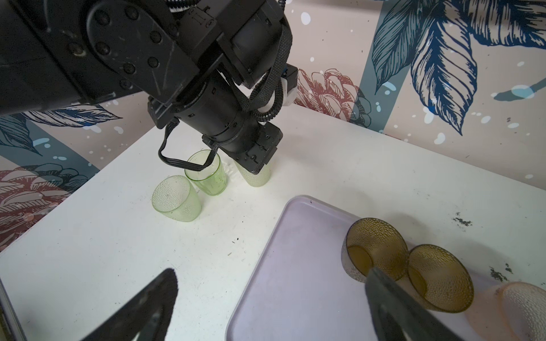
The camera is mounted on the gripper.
the surface at 477,175 → the surface at 121,286 length (centimetres) ... 73.1
the surface at 248,213 → the surface at 307,170 length (centimetres) ... 16.2
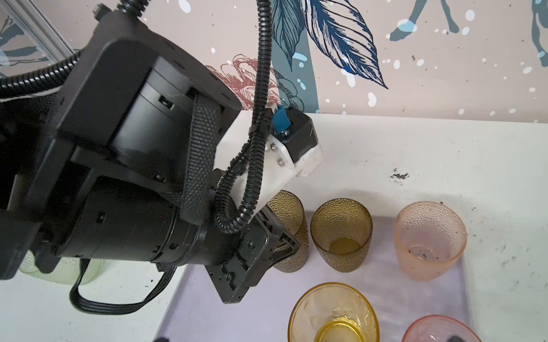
the surface at 439,202 → the surface at 424,213 length (centimetres) ... 10.0
the surface at 476,193 → the surface at 1,274 length (centimetres) ... 48.0
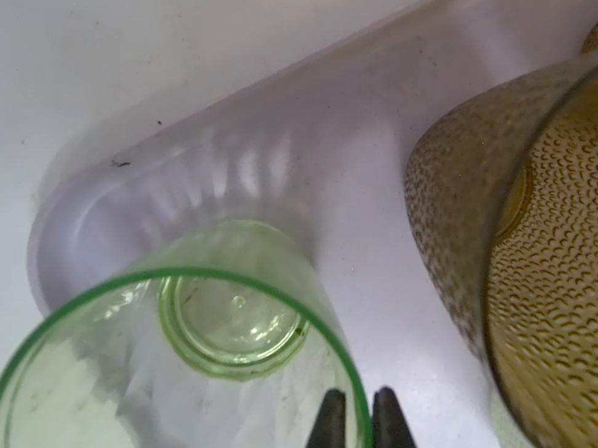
the surface at 116,265 → the surface at 444,339 length (centimetres) ... 12.8
the surface at 32,71 → the surface at 550,42 length (centimetres) ... 18.5
